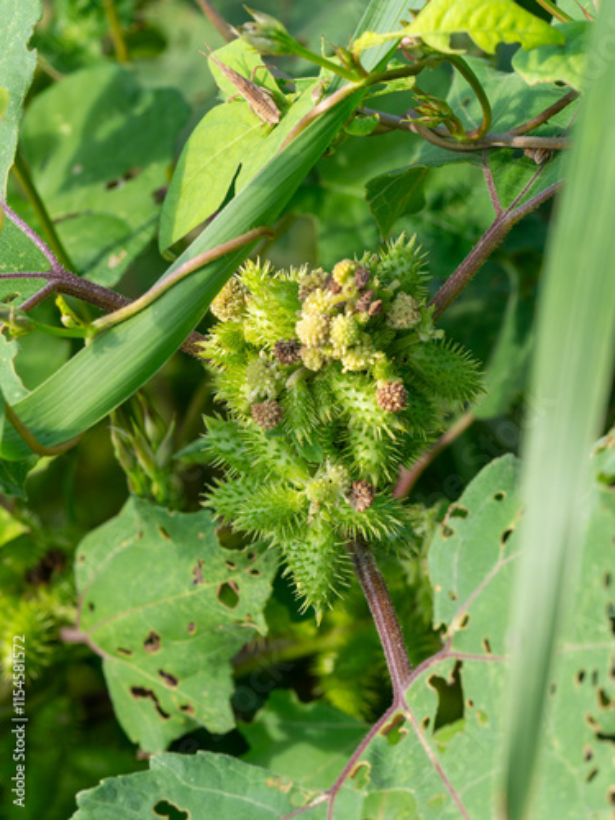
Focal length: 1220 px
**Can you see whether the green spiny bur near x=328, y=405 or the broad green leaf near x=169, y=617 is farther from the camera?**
Of the green spiny bur near x=328, y=405 and the broad green leaf near x=169, y=617, the more remote from the camera is the broad green leaf.

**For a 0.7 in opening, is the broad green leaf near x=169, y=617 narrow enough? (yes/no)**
no

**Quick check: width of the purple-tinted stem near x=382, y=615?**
Edge to edge, the purple-tinted stem near x=382, y=615 spans 0.4 cm.

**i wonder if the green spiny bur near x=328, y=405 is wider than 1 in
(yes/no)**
yes

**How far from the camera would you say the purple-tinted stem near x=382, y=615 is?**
The z-distance from the camera to the purple-tinted stem near x=382, y=615 is 24.8 cm.

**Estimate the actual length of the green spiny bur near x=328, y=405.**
The span of the green spiny bur near x=328, y=405 along its longest direction is 6.8 cm.

